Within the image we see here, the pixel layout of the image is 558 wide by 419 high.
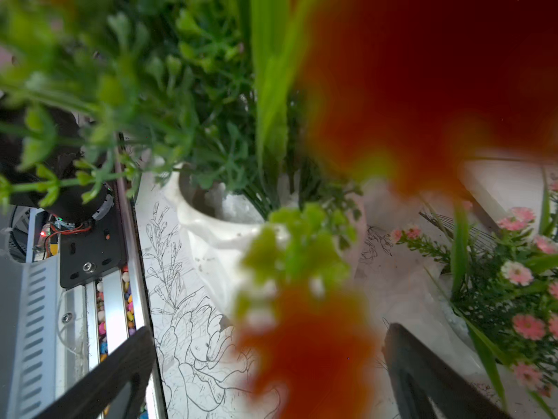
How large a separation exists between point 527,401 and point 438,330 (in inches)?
2.99

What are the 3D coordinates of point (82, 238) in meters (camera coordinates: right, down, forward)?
(-0.244, 0.033, 0.280)

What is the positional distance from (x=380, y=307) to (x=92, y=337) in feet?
0.995

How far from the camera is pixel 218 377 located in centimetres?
22.5

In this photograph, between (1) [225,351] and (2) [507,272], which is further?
(1) [225,351]

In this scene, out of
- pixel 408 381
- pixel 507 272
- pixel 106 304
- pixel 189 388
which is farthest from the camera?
pixel 106 304

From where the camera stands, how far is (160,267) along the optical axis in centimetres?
27.5

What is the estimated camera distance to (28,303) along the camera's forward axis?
0.253 m

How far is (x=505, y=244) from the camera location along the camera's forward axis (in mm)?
131

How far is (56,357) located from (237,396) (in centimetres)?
18.8

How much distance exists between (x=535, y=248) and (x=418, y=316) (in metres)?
0.151

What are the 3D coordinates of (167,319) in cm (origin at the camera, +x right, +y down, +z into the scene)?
(-12.0, 11.0, 24.9)

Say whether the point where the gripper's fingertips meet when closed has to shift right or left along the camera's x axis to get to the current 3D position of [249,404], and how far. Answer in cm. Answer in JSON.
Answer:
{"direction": "left", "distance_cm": 2.4}

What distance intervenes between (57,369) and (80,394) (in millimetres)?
253

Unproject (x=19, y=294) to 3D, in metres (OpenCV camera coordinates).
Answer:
(-0.298, 0.091, 0.257)

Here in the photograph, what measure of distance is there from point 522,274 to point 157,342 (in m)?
0.288

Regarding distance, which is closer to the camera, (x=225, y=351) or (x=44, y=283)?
(x=225, y=351)

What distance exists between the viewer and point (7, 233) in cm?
29.1

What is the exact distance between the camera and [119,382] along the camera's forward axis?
7.4cm

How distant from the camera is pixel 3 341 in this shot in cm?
23.5

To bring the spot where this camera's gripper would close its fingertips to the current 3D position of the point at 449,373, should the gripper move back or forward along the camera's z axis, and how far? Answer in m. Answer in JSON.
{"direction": "back", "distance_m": 0.024}

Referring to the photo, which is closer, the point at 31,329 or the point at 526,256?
the point at 526,256

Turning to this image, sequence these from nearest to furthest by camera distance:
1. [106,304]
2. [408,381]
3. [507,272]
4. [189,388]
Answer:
[408,381], [507,272], [189,388], [106,304]

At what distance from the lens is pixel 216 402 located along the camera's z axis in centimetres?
21.6

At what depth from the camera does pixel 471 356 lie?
23.4cm

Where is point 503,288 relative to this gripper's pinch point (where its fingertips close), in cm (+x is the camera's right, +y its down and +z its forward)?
(12.4, -1.0, 3.6)

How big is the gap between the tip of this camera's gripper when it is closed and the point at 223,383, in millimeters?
171
